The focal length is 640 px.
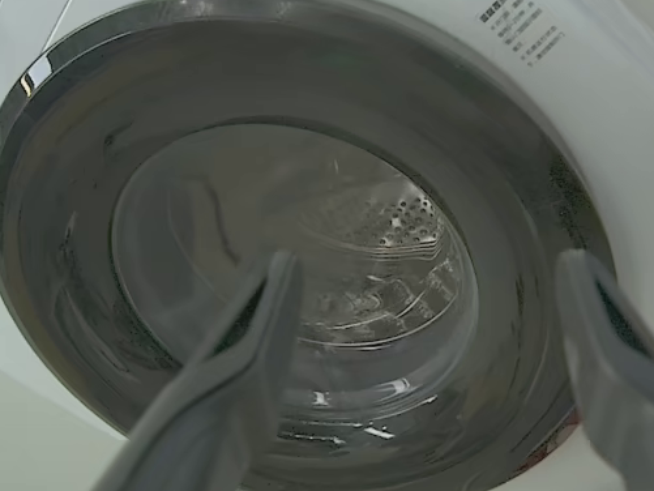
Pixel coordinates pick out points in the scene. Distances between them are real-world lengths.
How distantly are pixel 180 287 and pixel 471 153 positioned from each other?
0.325m

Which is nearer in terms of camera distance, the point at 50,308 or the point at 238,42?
the point at 238,42

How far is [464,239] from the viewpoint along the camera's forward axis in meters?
0.461

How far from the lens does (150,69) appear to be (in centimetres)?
42.2

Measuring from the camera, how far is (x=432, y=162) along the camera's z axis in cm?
41.8

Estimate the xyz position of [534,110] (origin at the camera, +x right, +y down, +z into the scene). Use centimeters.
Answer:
(12.9, -8.5, 38.6)

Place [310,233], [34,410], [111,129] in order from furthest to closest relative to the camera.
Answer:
[34,410] > [310,233] > [111,129]

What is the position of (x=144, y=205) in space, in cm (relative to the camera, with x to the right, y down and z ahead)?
(-14.5, -3.2, 54.1)

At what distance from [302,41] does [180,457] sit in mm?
333

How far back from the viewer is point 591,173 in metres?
0.424

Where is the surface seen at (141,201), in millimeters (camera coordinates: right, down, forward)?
(-147, -35, 539)

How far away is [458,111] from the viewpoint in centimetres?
37.9

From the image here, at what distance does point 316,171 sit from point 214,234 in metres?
0.115

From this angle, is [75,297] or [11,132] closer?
[11,132]

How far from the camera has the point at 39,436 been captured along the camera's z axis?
138.2cm

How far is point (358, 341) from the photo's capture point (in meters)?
0.624

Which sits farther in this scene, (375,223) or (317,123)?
(375,223)

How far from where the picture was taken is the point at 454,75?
365 mm

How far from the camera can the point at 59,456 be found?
1382 millimetres

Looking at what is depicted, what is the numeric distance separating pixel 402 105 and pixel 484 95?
0.172ft

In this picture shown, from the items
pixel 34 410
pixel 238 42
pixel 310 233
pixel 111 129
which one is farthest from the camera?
pixel 34 410

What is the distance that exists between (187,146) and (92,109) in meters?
0.068

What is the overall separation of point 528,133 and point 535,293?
0.403 ft
